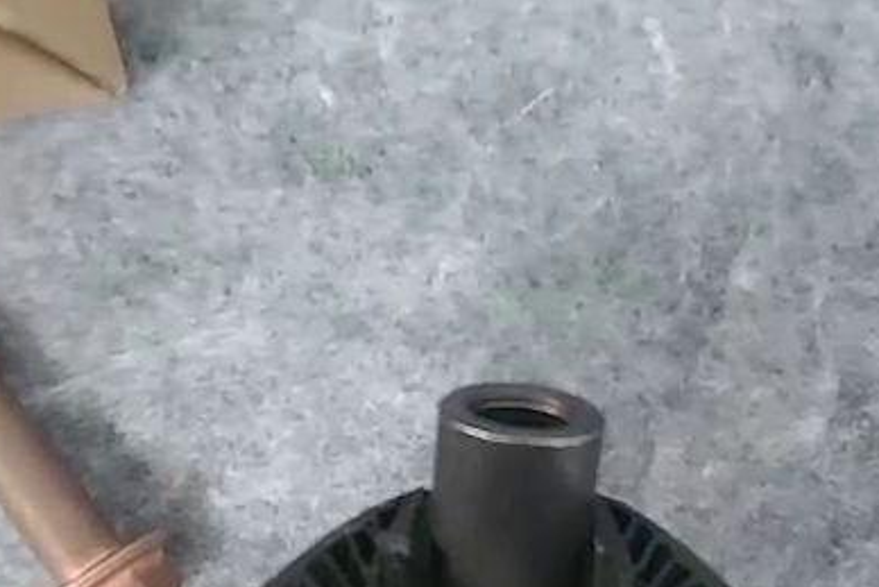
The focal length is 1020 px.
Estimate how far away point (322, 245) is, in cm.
14.8
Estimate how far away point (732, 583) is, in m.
0.15
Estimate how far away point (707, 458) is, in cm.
15.0
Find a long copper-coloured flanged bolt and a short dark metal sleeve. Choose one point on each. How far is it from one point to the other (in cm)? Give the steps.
Long copper-coloured flanged bolt: pixel (114, 585), depth ≈ 13.9 cm
Short dark metal sleeve: pixel (517, 449), depth ≈ 11.5 cm
Gap in the image plane ≈ 5.9 cm
Depth gap = 13.9 - 11.5 = 2.4 cm
Distance = sqrt(gap in the image plane^2 + depth gap^2) = sqrt(5.9^2 + 2.4^2) = 6.4 cm
